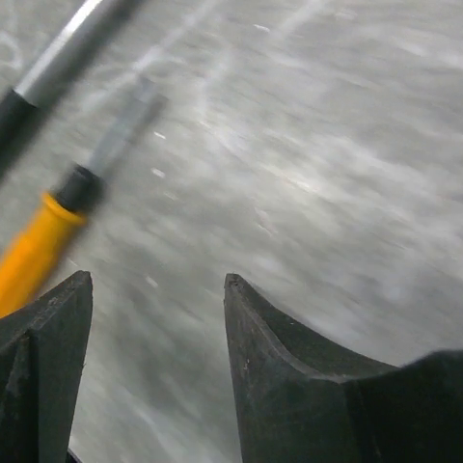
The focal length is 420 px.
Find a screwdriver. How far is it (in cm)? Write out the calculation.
Location: (25, 265)
Opposite edges: (43, 193), (85, 221)
Size in pixels = √((85 − 43)² + (221 − 193)²) = 50 px
Actual size ≈ 2.1 cm
Depth = focal length × actual size ÷ size in pixels = 420 × 2.1 ÷ 50 = 17.6 cm
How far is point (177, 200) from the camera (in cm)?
16.8
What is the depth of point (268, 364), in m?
0.078
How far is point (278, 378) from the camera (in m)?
0.071
